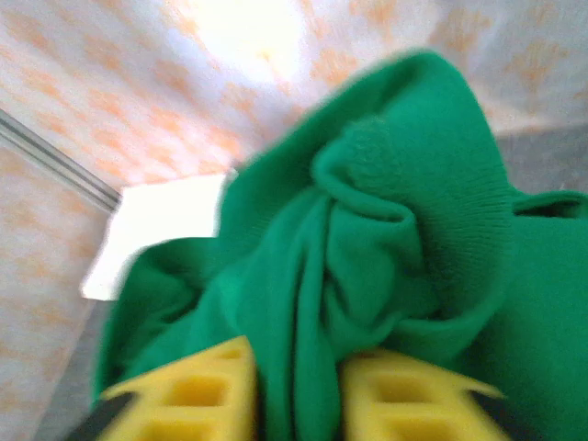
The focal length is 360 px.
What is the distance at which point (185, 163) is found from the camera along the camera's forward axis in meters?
0.654

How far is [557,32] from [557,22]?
0.012 m

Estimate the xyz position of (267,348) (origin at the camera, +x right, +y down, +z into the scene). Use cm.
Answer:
(-0.6, 2.7, 7.4)

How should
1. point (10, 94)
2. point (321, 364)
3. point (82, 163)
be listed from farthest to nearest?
1. point (82, 163)
2. point (10, 94)
3. point (321, 364)

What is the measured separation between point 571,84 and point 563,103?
0.088ft

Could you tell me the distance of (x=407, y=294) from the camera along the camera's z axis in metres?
0.082

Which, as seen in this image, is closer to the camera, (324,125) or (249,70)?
(324,125)

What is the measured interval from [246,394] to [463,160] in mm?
66

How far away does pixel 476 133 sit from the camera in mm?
81

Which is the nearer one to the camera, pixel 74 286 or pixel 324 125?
pixel 324 125

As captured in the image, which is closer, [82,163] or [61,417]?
[61,417]

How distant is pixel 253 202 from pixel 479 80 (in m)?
0.414

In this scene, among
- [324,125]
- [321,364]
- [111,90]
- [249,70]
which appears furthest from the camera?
[111,90]

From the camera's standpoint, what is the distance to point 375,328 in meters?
0.076

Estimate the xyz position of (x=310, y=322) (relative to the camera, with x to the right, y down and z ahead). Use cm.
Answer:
(0.2, 2.0, 6.9)

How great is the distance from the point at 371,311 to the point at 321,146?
0.046 m

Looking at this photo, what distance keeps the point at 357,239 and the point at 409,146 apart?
0.080 ft

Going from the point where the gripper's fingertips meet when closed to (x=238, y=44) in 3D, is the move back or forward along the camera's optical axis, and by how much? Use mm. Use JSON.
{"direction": "forward", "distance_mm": 338}

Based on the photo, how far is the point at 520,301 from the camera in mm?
96

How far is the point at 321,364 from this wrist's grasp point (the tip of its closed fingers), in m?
0.028

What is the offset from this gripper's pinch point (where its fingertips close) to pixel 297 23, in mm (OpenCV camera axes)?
(-1, -251, 303)

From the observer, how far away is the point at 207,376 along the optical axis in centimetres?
7.0

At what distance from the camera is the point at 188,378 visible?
2.73 inches

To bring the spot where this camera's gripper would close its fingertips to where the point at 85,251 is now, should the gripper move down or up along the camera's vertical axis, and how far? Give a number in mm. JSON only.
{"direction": "down", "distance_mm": 34}

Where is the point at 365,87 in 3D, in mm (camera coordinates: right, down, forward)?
(17, -33, 92)

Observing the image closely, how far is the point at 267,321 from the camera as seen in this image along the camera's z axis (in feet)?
0.252

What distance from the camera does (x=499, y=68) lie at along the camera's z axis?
40.1cm
